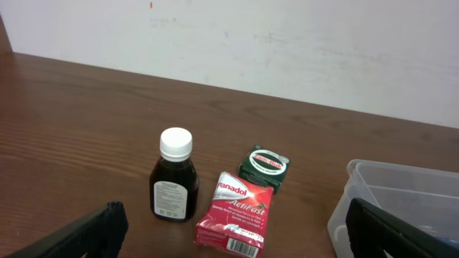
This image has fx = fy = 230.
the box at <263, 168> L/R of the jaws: right
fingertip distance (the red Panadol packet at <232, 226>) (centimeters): 15.5
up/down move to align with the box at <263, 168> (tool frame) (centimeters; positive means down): 12.2
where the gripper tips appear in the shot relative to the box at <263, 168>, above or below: below
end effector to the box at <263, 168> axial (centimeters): 20.2
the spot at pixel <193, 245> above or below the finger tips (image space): below
